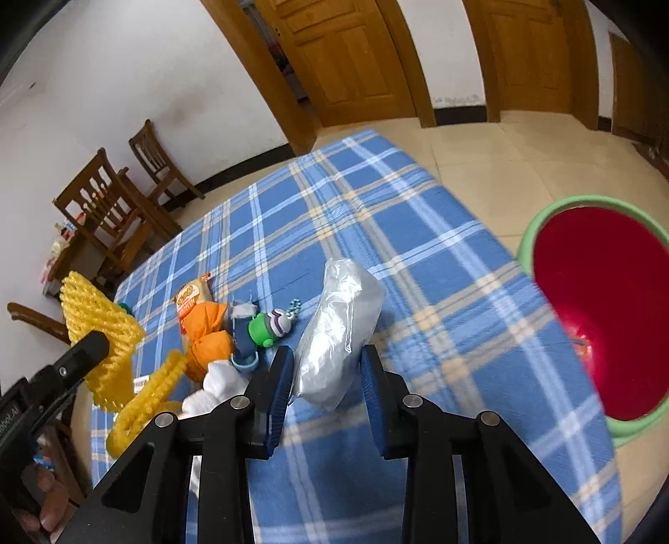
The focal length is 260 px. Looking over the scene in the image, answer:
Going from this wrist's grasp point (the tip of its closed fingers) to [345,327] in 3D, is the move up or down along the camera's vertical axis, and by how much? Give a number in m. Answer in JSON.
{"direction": "up", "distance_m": 0.019}

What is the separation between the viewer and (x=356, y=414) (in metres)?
0.133

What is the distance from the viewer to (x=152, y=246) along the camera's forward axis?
5.566ft

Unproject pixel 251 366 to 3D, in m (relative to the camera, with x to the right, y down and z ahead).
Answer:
(-0.050, 0.051, 0.155)

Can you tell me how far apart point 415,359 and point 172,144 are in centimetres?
227.9

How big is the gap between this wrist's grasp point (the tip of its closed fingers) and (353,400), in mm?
33

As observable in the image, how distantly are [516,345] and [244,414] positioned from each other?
0.138 meters

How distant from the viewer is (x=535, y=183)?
2.594 feet

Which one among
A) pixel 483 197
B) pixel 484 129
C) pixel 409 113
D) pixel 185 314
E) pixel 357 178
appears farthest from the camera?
pixel 409 113

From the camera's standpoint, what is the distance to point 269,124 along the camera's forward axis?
1461 millimetres

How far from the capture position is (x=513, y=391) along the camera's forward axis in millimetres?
102

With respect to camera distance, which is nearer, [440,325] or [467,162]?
[440,325]

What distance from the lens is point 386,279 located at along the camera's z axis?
17.4cm

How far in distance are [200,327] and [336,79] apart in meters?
1.913

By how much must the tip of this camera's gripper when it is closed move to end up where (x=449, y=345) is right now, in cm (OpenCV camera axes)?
(6.7, -0.3, 0.3)

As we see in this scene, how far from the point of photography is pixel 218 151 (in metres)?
1.665

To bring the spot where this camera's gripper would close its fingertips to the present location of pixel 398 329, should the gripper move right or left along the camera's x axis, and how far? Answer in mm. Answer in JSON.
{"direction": "right", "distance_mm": 41}

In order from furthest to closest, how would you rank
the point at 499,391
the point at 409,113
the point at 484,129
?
the point at 409,113 → the point at 484,129 → the point at 499,391

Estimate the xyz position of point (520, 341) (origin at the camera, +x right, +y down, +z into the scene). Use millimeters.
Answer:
(108, 31, 114)

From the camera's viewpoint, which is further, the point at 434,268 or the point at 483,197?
the point at 483,197

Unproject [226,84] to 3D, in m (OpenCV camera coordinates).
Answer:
(-0.657, -1.302, 1.188)

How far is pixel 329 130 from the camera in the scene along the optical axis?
174.5 centimetres

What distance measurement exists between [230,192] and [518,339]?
79.53 inches

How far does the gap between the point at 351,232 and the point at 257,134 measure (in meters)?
1.745

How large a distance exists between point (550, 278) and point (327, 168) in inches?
11.88

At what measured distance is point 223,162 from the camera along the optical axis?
175.2cm
